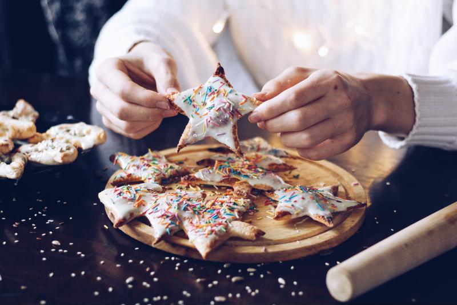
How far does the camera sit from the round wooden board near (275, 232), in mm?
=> Measured from the camera, the round wooden board near (275, 232) is 661 mm away.
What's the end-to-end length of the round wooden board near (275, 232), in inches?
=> In real life, the round wooden board near (275, 232) is about 9.8 in long.
